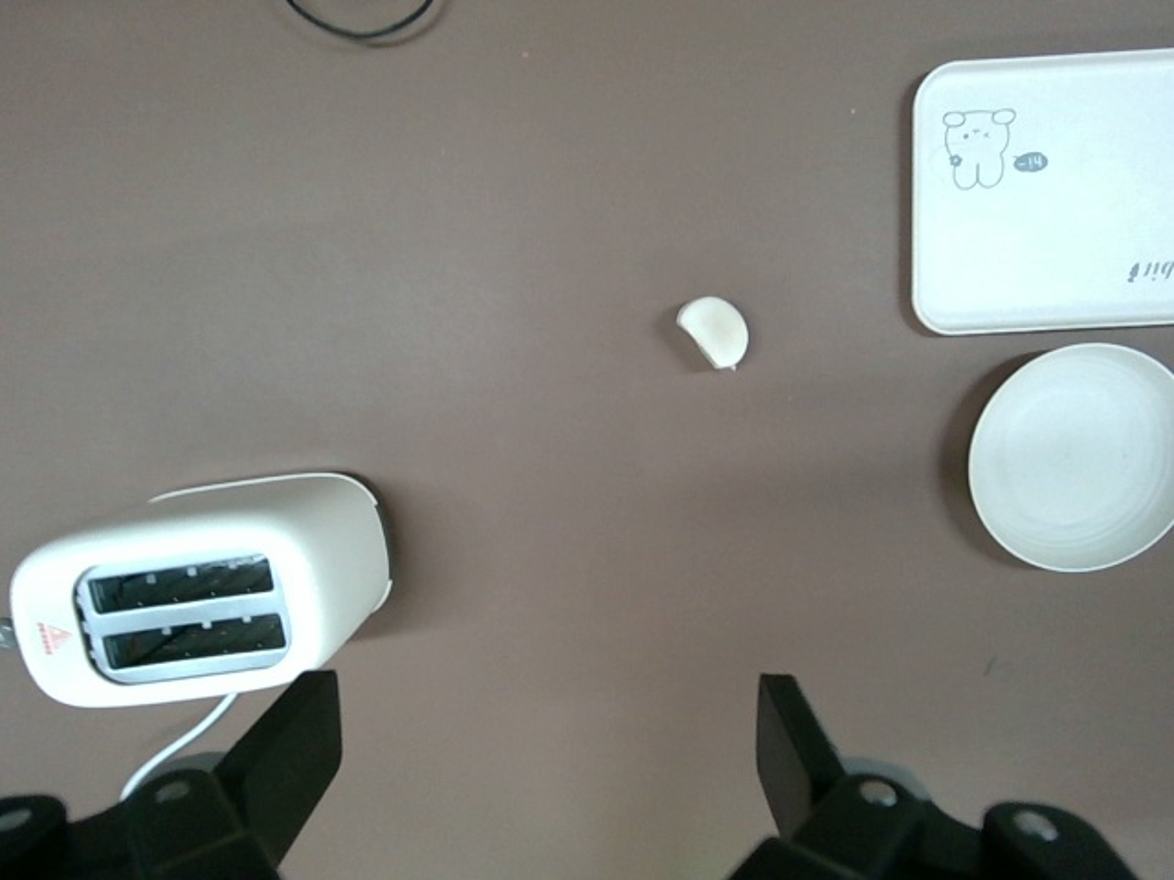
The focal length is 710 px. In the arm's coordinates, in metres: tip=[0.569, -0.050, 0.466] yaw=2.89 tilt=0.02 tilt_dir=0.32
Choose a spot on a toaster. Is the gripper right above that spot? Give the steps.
Toaster: at (193, 587)
Where the gripper would land: (589, 466)
Gap right in the image ≈ -0.285 m
Gap up in the image ≈ -0.067 m
Image right, in the arm's axes = (cos(yaw), sin(yaw)) = (cos(2.89), sin(2.89)) = (-0.969, 0.249)
Image up, in the arm's axes = (-sin(yaw), cos(yaw)) = (-0.249, -0.969)
Move = gap right * image right + gap up * image up = -0.285 * (-0.969, 0.249) + (-0.067) * (-0.249, -0.969) = (0.293, -0.006) m
Goal = tip + move = (0.569, -0.050) + (0.293, -0.006) = (0.862, -0.056) m
Distance to move = sqrt(0.293^2 + (-0.006)^2) = 0.293 m
Lined up (within 0.02 m)? 0.293 >= 0.02, so no
